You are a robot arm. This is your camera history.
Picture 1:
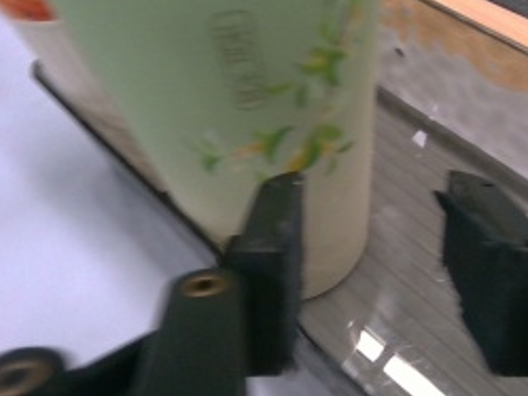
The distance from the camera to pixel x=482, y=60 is 8 in.
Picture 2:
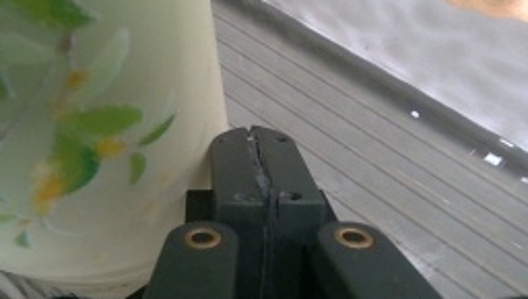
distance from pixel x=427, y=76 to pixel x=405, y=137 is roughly 1 in
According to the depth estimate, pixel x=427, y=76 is 7 in from the camera.
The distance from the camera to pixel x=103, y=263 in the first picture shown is 10 in.
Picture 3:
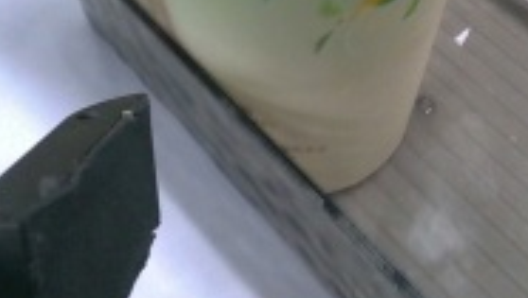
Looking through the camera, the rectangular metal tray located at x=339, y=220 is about 6 in away.
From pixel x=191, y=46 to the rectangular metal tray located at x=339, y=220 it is 2 in.
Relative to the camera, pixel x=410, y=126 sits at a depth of 9 in.
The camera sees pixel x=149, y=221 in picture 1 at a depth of 10 in.
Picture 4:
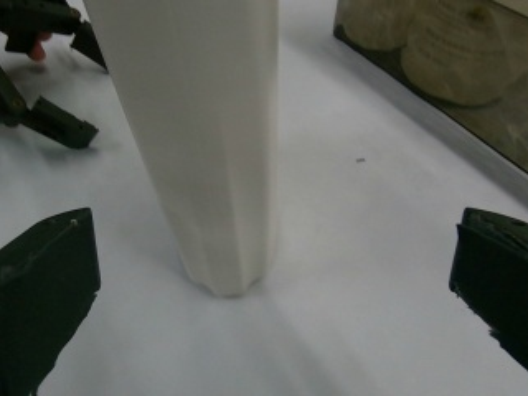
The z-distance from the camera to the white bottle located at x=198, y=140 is 4 in.
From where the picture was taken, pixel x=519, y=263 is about 3 in away.
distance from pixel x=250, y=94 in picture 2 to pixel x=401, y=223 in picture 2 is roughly 3 in
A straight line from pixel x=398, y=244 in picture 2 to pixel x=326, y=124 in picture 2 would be 2 in long.
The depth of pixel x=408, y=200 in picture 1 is 9 in.
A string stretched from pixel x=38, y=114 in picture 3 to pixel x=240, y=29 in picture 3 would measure 5 in.
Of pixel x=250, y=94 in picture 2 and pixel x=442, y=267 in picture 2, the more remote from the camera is pixel x=250, y=94 in picture 2.
